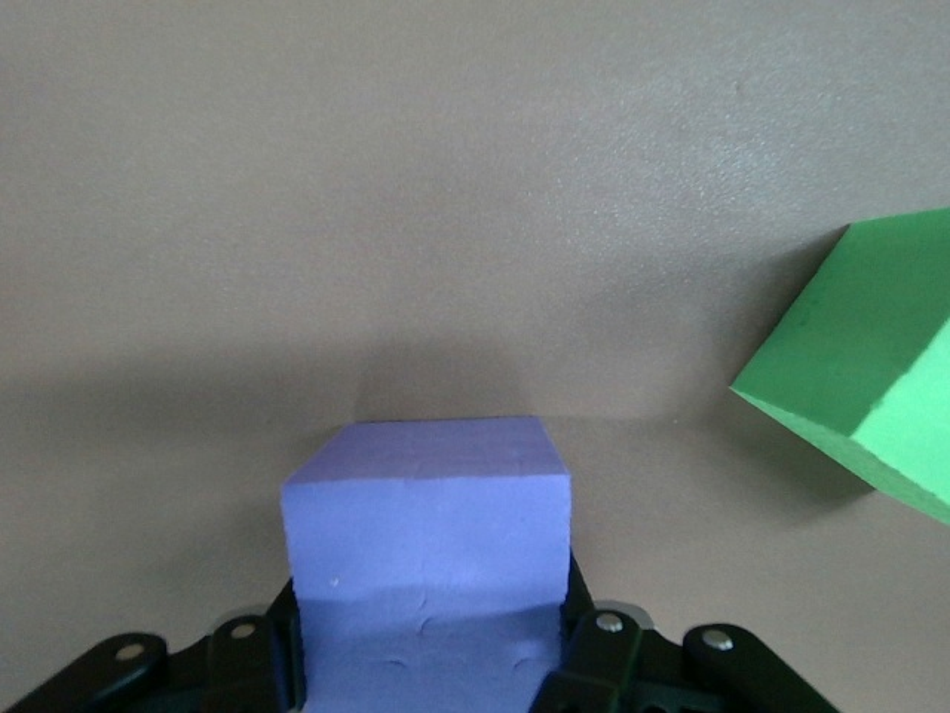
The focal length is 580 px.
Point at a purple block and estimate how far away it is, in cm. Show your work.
Pixel: (426, 526)
Edges: (291, 565), (567, 565)
Span in pixels = 567 - 291 = 276 px
Real span ≈ 5.7 cm
Distance from the camera = focal length · real span / span in pixels = 580 · 5.7 / 276 = 12.0 cm
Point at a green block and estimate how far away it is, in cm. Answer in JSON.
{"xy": [852, 367], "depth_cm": 13.1}
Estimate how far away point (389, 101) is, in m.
0.168
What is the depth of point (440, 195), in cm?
17.1
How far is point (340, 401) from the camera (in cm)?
18.0
